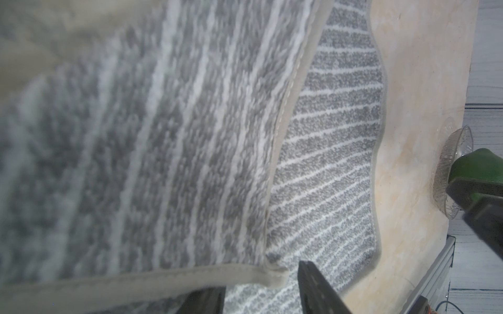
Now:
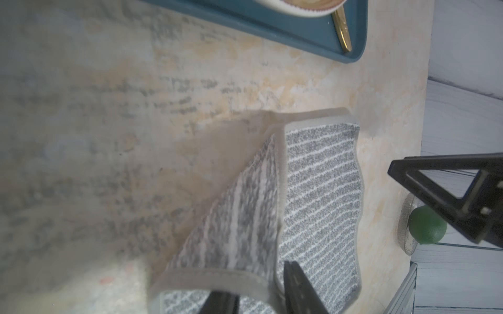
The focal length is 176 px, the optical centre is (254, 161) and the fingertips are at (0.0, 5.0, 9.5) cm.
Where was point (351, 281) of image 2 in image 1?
[365, 244]
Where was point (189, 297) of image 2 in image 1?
out of view
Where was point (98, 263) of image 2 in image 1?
out of view
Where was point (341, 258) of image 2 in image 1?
[348, 202]
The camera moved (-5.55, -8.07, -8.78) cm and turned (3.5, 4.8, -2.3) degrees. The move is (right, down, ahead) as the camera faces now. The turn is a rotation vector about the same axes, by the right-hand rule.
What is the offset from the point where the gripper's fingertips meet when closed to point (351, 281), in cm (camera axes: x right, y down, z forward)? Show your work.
In image 1: (365, 244)
Lens distortion: small, but non-square pixels can throw off triangulation
Estimated depth ≈ 25.9 cm
Right of the camera ≈ 14.3 cm
Down from the camera ≈ 16.6 cm
Offset = (right, down, depth) - fingertips = (14.3, 16.6, 25.9) - (0.0, 5.0, 9.5) = (14.3, 11.6, 16.4) cm
Between the fingers? no
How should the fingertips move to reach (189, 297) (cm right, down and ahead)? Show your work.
In image 1: out of view, so can't triangulate
Estimated depth ≈ 11.2 cm
Right of the camera ≈ -4.2 cm
Down from the camera ≈ 8.1 cm
Offset = (right, down, depth) - fingertips = (-4.2, 8.1, 11.2) - (0.0, 5.0, 9.5) = (-4.2, 3.1, 1.7) cm
Between the fingers? no
